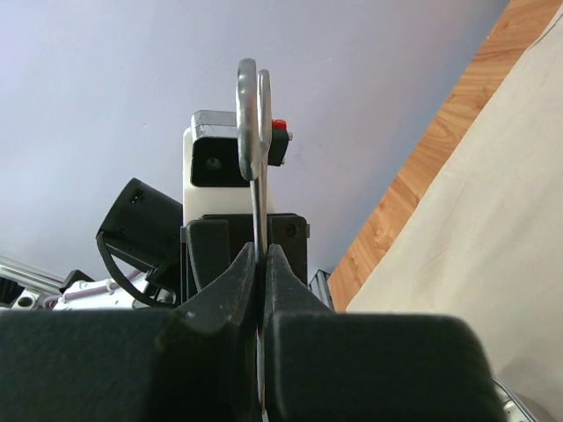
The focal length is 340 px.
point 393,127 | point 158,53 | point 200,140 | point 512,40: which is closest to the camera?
point 200,140

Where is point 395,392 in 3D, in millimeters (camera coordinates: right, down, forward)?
(10, 16, 29)

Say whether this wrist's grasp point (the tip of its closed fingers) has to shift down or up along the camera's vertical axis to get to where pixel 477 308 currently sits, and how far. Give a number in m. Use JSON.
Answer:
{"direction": "down", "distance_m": 0.085}

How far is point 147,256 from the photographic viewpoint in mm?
251

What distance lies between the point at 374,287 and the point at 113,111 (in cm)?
57.2

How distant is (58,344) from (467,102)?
2.077 ft

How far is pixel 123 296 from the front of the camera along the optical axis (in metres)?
0.374

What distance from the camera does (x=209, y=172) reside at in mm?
201

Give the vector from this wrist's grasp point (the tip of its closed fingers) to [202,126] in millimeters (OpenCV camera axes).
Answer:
(-35, -65, 39)

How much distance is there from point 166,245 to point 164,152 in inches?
18.81

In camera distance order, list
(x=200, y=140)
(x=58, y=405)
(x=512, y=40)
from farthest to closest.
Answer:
(x=512, y=40) → (x=200, y=140) → (x=58, y=405)

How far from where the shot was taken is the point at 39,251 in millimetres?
763

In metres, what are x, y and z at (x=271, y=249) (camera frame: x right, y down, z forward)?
(-0.003, 0.016, 0.136)

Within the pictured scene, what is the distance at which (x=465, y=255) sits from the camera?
1.323 ft

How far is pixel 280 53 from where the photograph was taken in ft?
2.052

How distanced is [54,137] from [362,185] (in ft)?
2.058

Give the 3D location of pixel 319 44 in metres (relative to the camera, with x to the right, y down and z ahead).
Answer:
(0.075, -0.301, 0.622)

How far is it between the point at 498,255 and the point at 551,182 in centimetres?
8.9

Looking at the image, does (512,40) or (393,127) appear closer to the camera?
(512,40)

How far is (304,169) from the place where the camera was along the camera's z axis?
71.1cm

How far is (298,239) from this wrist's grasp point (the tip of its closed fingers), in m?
0.050

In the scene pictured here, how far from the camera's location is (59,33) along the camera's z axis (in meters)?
0.592

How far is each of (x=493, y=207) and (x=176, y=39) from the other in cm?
56.9

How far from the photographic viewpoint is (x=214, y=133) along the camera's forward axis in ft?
0.606

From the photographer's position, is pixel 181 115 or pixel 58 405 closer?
pixel 58 405

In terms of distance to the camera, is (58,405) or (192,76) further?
(192,76)

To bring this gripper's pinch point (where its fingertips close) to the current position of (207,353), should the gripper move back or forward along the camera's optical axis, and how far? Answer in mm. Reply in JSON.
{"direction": "back", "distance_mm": 103}
